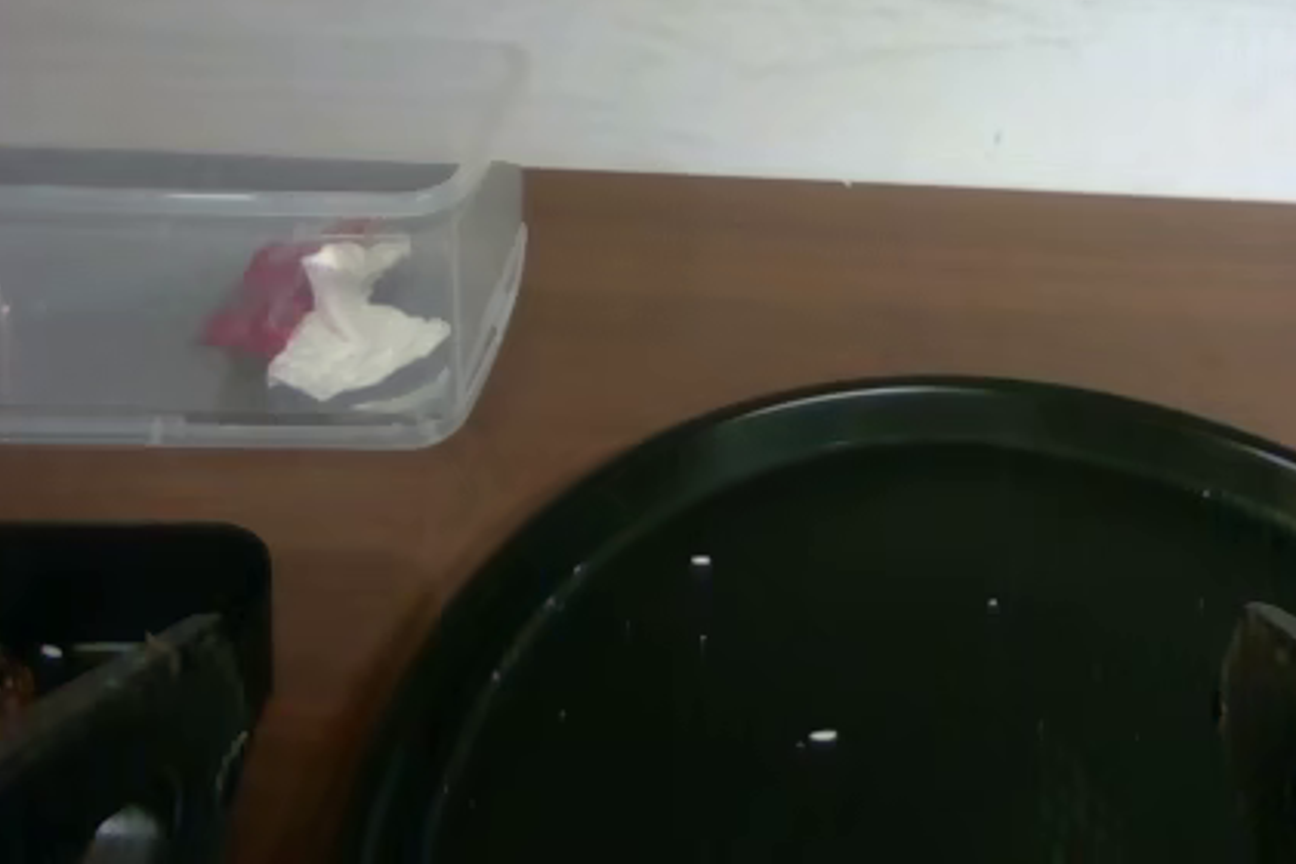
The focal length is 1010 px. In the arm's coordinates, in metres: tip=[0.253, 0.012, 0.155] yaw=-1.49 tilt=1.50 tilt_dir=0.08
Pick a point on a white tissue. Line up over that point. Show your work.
White tissue: pixel (356, 337)
Going straight down, the gripper lands: below the picture
Error right in the picture ≈ -0.141 m
Error up in the picture ≈ 0.259 m
Picture right, in the arm's axes = (cos(yaw), sin(yaw)) = (cos(-1.49), sin(-1.49)) = (0.081, -0.997)
Picture up, in the arm's axes = (-sin(yaw), cos(yaw)) = (0.997, 0.081)
Move = error right × picture right + error up × picture up = -0.141 × (0.081, -0.997) + 0.259 × (0.997, 0.081) = (0.247, 0.162) m
New position = tip + move = (0.253, 0.012) + (0.247, 0.162) = (0.500, 0.174) m
Distance to move = √(0.247² + 0.162²) = 0.295 m
Lined up before moving (within 0.02 m)? 0.295 ≥ 0.02, so no
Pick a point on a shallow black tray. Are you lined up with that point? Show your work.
Shallow black tray: pixel (843, 637)
Going straight down, the gripper lands: below the picture
Error right in the picture ≈ 0.039 m
Error up in the picture ≈ 0.151 m
Picture right, in the arm's axes = (cos(yaw), sin(yaw)) = (cos(-1.49), sin(-1.49)) = (0.081, -0.997)
Picture up, in the arm's axes = (-sin(yaw), cos(yaw)) = (0.997, 0.081)
Move = error right × picture right + error up × picture up = 0.039 × (0.081, -0.997) + 0.151 × (0.997, 0.081) = (0.154, -0.027) m
New position = tip + move = (0.253, 0.012) + (0.154, -0.027) = (0.407, -0.015) m
Distance to move = √(0.154² + (-0.027)²) = 0.156 m
Lined up (within 0.02 m)? 0.156 ≥ 0.02, so no
